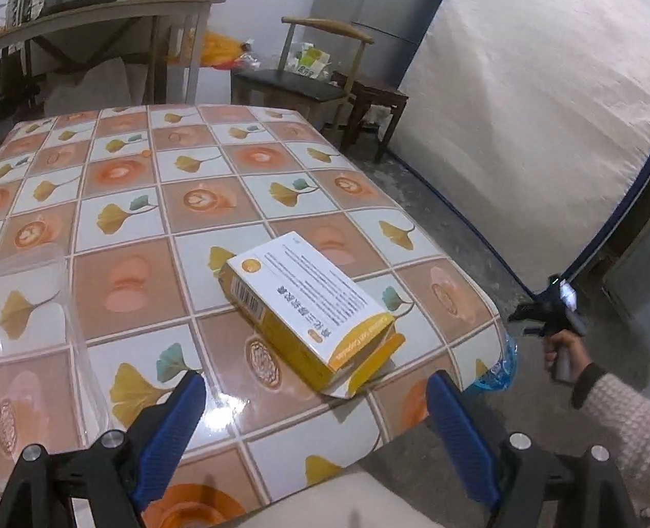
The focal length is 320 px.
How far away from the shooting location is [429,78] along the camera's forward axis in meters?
1.578

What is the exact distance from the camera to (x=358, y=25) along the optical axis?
1.498 m

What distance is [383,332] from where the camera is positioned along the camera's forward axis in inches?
8.79

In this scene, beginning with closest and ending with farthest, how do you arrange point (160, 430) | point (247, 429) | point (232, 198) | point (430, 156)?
point (160, 430)
point (247, 429)
point (232, 198)
point (430, 156)

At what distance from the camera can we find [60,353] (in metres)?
0.161

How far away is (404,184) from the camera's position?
5.383 ft

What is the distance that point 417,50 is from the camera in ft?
5.257

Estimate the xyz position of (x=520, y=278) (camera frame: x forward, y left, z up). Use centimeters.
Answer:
(133.4, -95.9, -5.1)

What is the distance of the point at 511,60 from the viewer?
1.148 meters

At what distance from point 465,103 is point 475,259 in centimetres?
84.5

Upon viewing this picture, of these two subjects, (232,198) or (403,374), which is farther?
(232,198)

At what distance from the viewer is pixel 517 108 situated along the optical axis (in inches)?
47.04

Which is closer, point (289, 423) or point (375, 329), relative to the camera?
point (289, 423)

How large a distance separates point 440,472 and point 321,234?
0.676 metres

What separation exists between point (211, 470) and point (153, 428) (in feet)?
0.363

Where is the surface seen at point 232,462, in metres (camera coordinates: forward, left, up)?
(0.157, 0.055, -0.118)

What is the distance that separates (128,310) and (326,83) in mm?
1358

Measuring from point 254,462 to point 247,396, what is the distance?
0.147 feet

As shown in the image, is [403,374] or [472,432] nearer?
[472,432]

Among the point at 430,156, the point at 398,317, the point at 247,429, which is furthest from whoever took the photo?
the point at 430,156

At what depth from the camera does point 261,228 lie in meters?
0.317

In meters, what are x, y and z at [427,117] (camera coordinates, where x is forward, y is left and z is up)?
(1.643, -0.596, 0.861)

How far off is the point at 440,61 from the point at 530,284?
132.2cm
